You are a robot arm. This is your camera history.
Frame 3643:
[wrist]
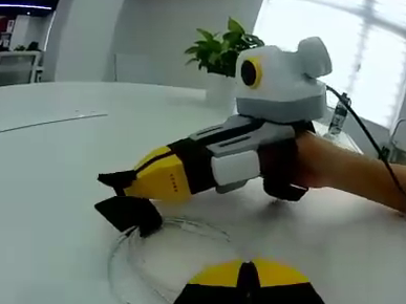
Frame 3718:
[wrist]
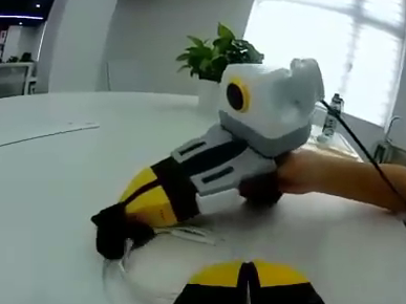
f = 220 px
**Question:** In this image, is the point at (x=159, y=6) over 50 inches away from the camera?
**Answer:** Yep.

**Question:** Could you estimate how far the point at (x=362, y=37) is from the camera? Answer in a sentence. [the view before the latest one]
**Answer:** Measured from the camera, the point at (x=362, y=37) is 58.0 inches away.

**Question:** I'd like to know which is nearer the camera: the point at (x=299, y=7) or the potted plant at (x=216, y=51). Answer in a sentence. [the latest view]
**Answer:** Checking the point at (x=299, y=7) against the potted plant at (x=216, y=51), the one with less depth is the potted plant at (x=216, y=51).

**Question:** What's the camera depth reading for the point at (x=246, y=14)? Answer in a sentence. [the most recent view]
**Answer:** The point at (x=246, y=14) has a depth from the camera of 76.5 inches.

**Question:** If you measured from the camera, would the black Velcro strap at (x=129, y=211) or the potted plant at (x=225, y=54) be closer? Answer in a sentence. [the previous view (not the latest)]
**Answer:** Out of the black Velcro strap at (x=129, y=211) and the potted plant at (x=225, y=54), closest to the camera is the black Velcro strap.

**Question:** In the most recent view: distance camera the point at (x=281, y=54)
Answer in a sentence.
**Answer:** The z-distance from the camera to the point at (x=281, y=54) is 74.9 inches.

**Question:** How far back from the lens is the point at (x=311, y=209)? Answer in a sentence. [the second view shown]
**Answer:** Seen from the camera, the point at (x=311, y=209) lies at a depth of 9.6 inches.

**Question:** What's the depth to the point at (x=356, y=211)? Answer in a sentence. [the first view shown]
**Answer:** In camera coordinates, the point at (x=356, y=211) has a depth of 9.3 inches.

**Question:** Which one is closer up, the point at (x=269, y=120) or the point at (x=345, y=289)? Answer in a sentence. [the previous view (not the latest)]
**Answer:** Between the point at (x=269, y=120) and the point at (x=345, y=289), the one that comes first in depth is the point at (x=345, y=289).

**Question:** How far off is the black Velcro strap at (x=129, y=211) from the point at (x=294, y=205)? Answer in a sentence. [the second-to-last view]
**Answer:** Between the point at (x=294, y=205) and the black Velcro strap at (x=129, y=211), the distance is 6.8 inches.

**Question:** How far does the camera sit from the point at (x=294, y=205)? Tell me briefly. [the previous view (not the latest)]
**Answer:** The depth of the point at (x=294, y=205) is 9.0 inches.

